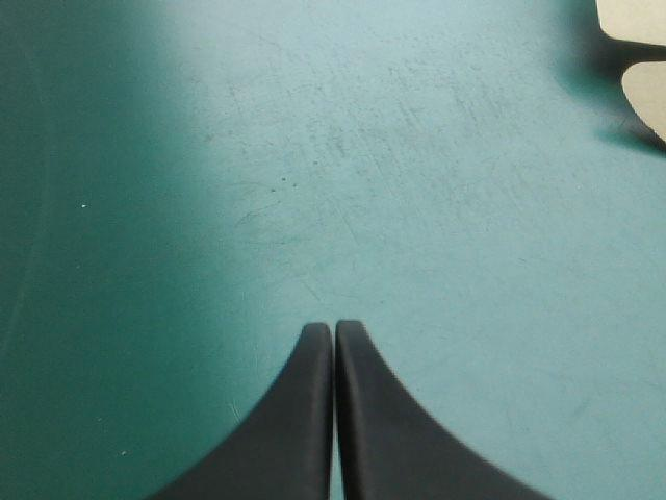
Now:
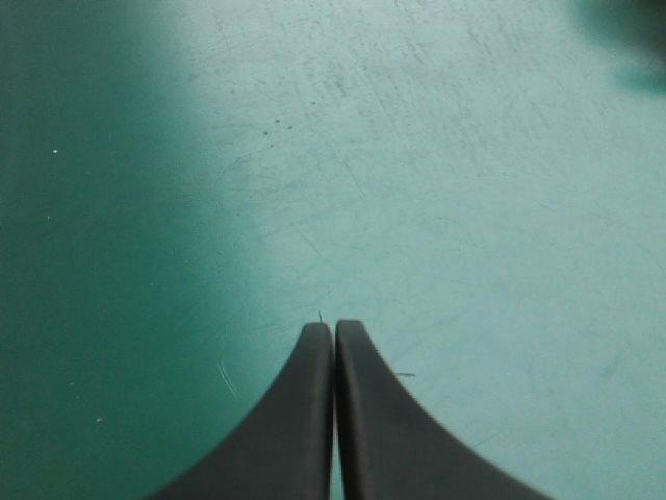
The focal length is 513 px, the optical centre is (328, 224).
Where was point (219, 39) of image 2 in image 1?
[231, 103]
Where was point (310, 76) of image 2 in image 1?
[313, 138]
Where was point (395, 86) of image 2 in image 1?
[390, 148]
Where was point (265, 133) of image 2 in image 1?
[273, 190]
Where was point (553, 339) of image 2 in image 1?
[529, 382]
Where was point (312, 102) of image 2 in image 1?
[315, 162]
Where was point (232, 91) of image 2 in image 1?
[243, 151]
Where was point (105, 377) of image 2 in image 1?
[128, 415]
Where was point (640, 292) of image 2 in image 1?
[607, 339]
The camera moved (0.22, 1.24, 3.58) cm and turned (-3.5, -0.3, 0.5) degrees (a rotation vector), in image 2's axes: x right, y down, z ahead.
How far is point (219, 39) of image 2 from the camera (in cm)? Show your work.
Same point in image 1: (231, 103)
Lens distortion: small
Without the rotation = (231, 103) rotated by (3.5, 0.3, -0.5) degrees = (231, 70)
Disparity in y = 70 − 39 = 31 px
Pixels from centre = 70 − 224 = -154 px
Depth = (focal length × move down − pixels from centre × move ahead) / disparity = (513 × 1.24 − (-154) × 3.58) / 31 = (636.12 − (-551.32)) / 31 = 1187.44 / 31 = 38.3 cm
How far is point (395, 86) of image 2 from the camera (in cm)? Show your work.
Same point in image 1: (390, 148)
Lens distortion: small
Without the rotation = (390, 148) rotated by (3.5, 0.3, -0.5) degrees = (393, 115)
Disparity in y = 115 − 86 = 29 px
Pixels from centre = 115 − 224 = -109 px
Depth = (focal length × move down − pixels from centre × move ahead) / disparity = (513 × 1.24 − (-109) × 3.58) / 29 = (636.12 − (-390.22)) / 29 = 1026.34 / 29 = 35.4 cm
